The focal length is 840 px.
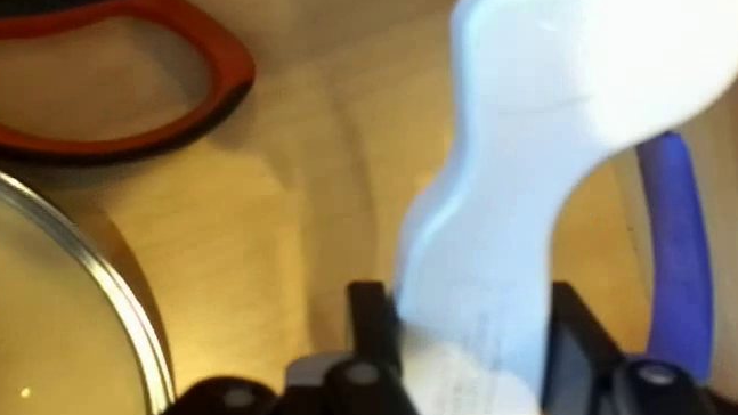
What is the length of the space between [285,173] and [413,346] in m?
0.10

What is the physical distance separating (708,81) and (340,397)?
0.08 meters

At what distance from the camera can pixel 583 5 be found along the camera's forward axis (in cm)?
13.0

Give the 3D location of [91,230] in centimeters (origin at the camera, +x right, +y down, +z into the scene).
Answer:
(-7.4, 0.6, 21.8)

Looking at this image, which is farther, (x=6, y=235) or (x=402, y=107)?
(x=402, y=107)

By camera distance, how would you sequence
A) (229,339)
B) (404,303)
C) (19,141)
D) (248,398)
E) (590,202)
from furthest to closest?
(590,202) → (229,339) → (19,141) → (404,303) → (248,398)

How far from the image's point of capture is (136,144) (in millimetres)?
209

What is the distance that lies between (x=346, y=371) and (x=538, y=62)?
0.06m

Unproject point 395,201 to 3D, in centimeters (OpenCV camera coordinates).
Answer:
(0.7, -0.2, 24.2)

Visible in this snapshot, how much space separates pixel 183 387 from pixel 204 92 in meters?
0.08

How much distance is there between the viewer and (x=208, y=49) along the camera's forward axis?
21.3 centimetres

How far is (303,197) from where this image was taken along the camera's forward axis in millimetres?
236

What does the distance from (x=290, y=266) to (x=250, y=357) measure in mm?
29

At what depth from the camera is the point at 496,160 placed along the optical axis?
13.7 centimetres

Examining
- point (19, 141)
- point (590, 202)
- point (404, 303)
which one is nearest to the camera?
point (404, 303)

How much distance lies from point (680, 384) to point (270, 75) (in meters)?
0.14

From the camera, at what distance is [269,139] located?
0.757ft

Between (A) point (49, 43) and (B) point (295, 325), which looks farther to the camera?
(B) point (295, 325)

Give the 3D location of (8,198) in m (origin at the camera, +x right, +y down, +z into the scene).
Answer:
(-0.088, -0.002, 0.198)

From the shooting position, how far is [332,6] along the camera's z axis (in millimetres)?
230

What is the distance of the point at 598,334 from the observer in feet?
0.47

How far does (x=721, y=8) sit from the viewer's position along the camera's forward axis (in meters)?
0.14

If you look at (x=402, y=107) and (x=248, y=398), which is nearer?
(x=248, y=398)
